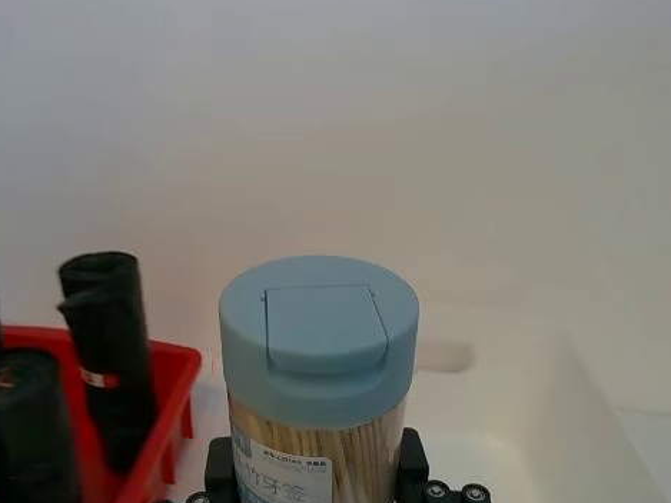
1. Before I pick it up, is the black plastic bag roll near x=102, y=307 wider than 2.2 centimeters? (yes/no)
yes
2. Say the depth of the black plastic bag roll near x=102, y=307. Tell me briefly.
About 32.9 centimeters from the camera.
